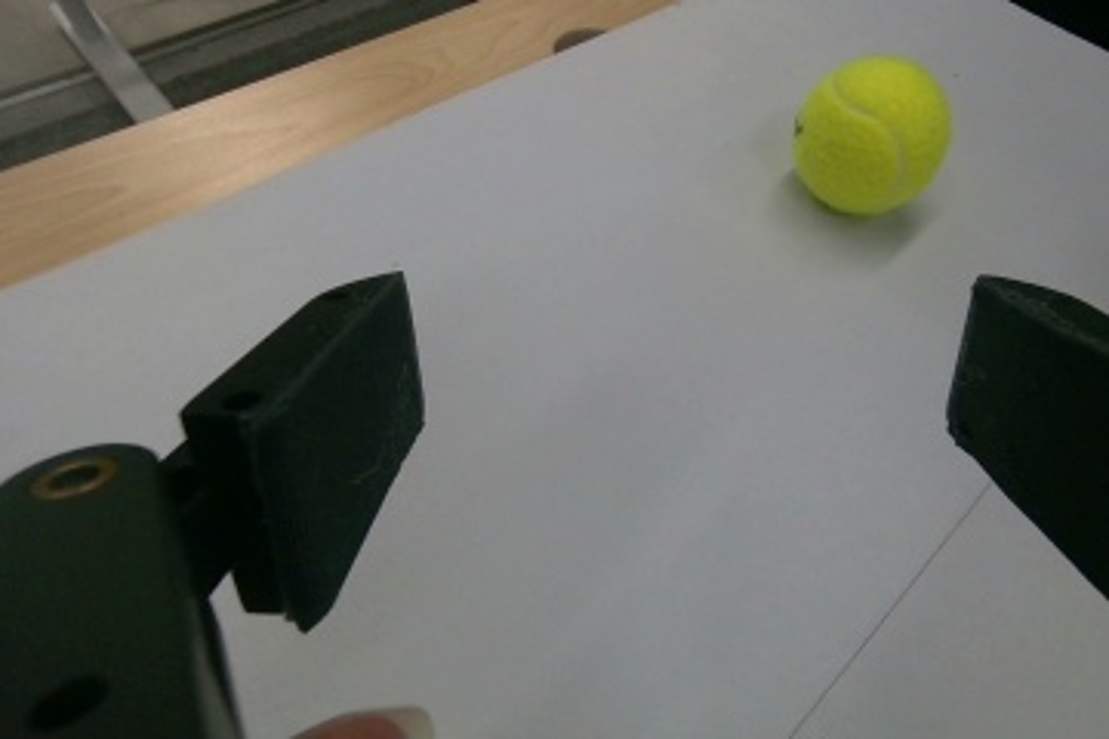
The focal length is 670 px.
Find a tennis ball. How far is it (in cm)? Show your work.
Pixel: (873, 130)
Edges: (873, 56), (873, 214)
Apparent size = 214 - 56 = 158 px
Real size ~ 6.4 cm
Depth = focal length * real size / apparent size = 670 * 6.4 / 158 = 27.1 cm
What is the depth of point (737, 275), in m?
0.287
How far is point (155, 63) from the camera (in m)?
1.416
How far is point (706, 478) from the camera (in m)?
0.231
